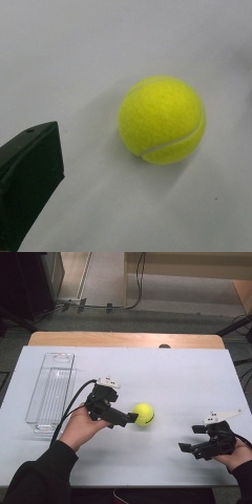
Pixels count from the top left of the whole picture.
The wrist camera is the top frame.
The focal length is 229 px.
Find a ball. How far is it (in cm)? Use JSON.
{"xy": [163, 120], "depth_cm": 14.5}
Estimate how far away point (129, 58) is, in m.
0.242
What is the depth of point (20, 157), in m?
0.069
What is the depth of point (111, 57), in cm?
23.5
